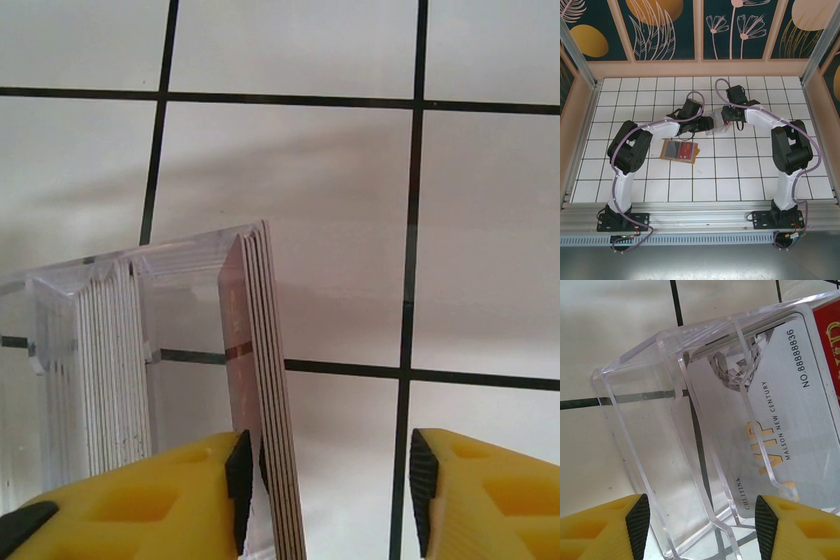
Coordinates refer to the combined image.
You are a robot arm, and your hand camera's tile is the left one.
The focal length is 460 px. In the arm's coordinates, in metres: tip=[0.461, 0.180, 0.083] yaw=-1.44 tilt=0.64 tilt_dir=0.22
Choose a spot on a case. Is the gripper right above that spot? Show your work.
Case: pixel (6, 338)
Going straight down, the gripper lands at: (342, 417)
Error right in the image ~ -0.126 m
Error up in the image ~ 0.029 m
Image right, in the arm's axes = (cos(yaw), sin(yaw)) = (cos(-1.44), sin(-1.44)) = (0.130, -0.991)
Image up, in the arm's axes = (-sin(yaw), cos(yaw)) = (0.991, 0.130)
Move = error right * image right + error up * image up = -0.126 * (0.130, -0.991) + 0.029 * (0.991, 0.130) = (0.012, 0.129) m
New position = tip + move = (0.461, 0.180) + (0.012, 0.129) = (0.473, 0.309) m
Distance to move = sqrt(0.012**2 + 0.129**2) = 0.130 m
Lined up (within 0.02 m)? 0.130 >= 0.02, so no
